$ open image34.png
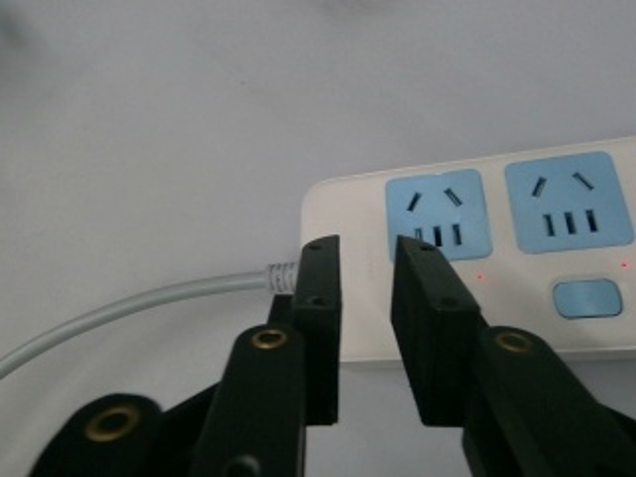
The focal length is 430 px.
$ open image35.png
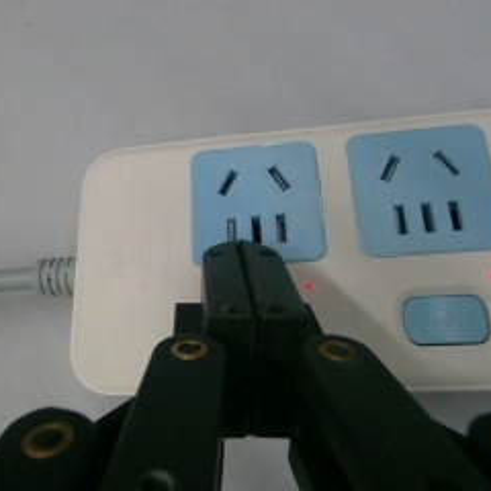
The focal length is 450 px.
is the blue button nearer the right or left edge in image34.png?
Right.
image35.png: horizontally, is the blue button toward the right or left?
Right.
